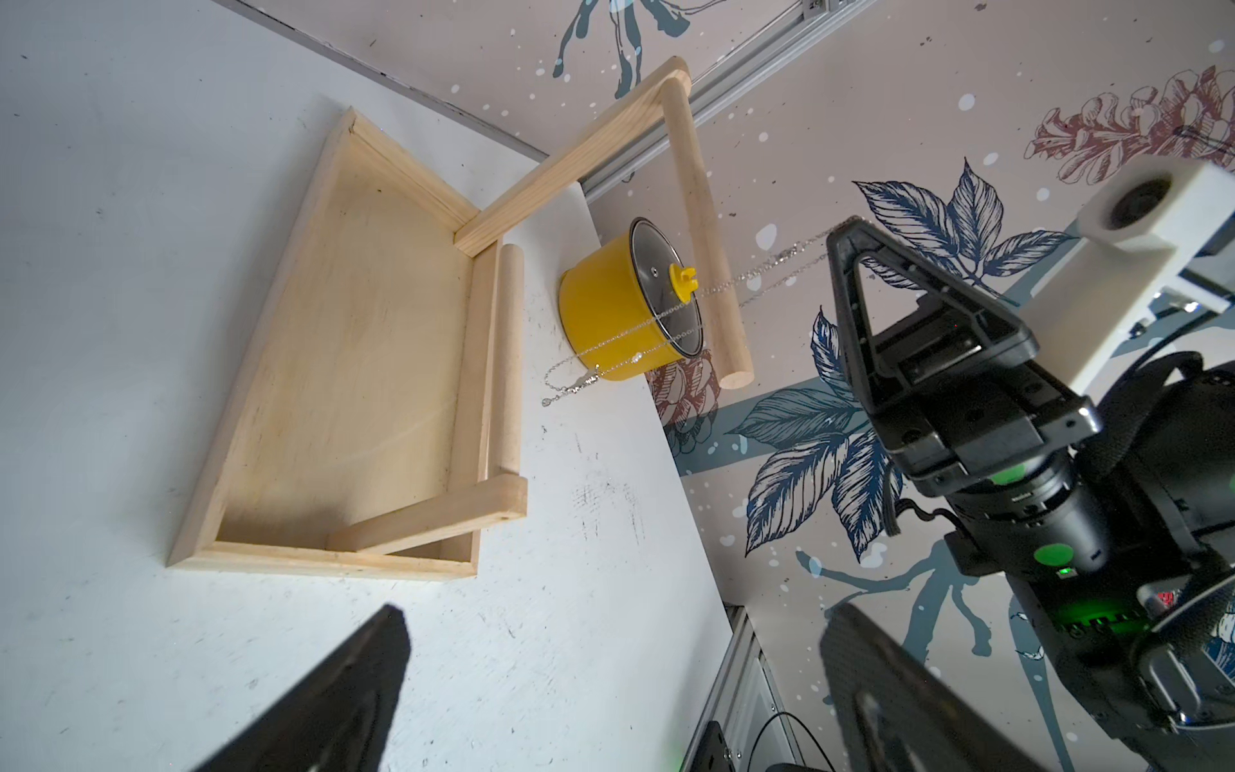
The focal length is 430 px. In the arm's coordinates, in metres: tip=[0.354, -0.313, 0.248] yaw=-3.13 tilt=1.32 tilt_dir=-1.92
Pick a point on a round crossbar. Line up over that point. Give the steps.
Round crossbar: pixel (708, 220)
Spot straight below the gripper: (210, 684)
Offset right in the picture ≈ 0.059 m
Offset up in the picture ≈ 0.195 m
Picture right, in the arm's axes = (cos(yaw), sin(yaw)) = (cos(-3.13), sin(-3.13)) = (-1.000, -0.012)
Picture up, in the arm's axes = (-sin(yaw), cos(yaw)) = (0.012, -1.000)
Move = offset right × picture right + offset up × picture up = 0.059 × (-1.000, -0.012) + 0.195 × (0.012, -1.000) = (-0.057, -0.196) m
Target = tip + move = (0.354, -0.313) + (-0.057, -0.196) = (0.297, -0.509) m
Length of the move = √((-0.057)² + (-0.196)²) = 0.204 m
Lined up to begin with (within 0.02 m)? 0.204 ≥ 0.02, so no
